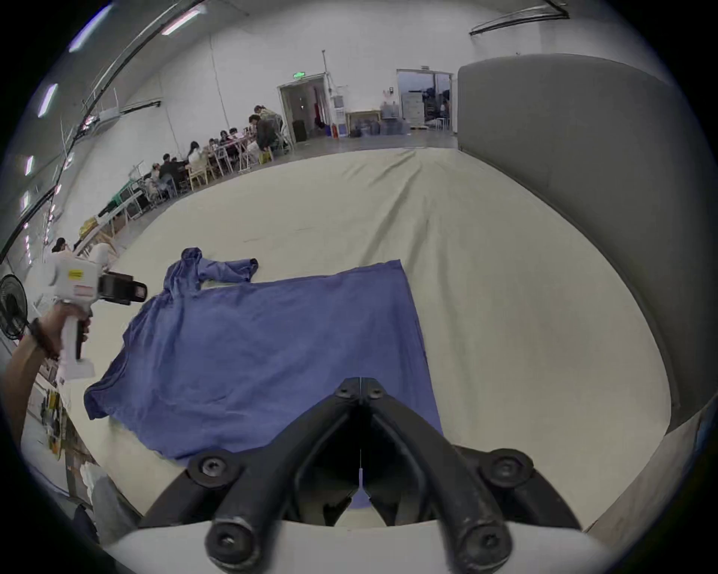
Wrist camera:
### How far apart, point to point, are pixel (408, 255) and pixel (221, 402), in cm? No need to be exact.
Approximately 33 cm.

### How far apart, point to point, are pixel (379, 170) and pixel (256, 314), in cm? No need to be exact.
Approximately 64 cm.

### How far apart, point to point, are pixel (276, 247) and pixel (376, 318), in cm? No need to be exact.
Approximately 26 cm.

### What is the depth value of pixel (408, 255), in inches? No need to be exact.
Approximately 13 in.

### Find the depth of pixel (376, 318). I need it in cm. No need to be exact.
Approximately 25 cm.

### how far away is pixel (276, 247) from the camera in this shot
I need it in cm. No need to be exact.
Approximately 40 cm.

